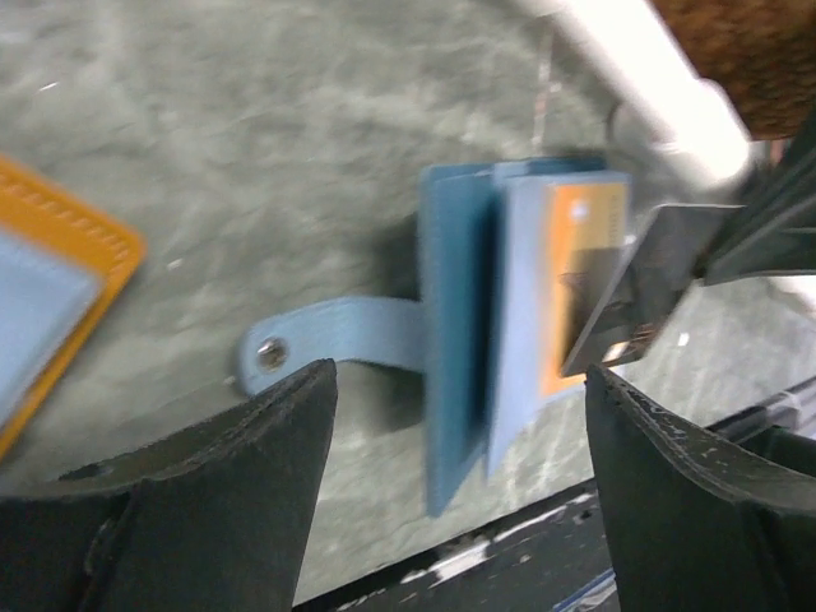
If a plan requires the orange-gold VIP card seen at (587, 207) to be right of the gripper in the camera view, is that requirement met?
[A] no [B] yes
B
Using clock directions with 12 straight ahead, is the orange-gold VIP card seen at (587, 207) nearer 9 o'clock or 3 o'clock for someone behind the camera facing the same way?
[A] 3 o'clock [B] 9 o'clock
A
